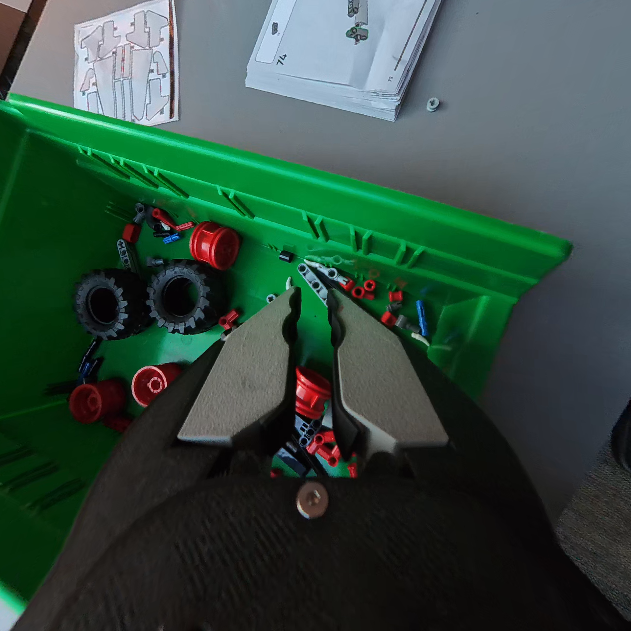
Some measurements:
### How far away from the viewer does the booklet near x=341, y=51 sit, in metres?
Close to 0.194 m.

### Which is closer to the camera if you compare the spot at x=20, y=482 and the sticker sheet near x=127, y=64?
That's the spot at x=20, y=482.

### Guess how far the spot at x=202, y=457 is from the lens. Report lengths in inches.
2.4 in.

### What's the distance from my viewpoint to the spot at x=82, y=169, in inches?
Roughly 7.3 in from the viewpoint.

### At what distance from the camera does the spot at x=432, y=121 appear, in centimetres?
It's roughly 18.7 cm from the lens.

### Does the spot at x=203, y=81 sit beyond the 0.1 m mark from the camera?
yes

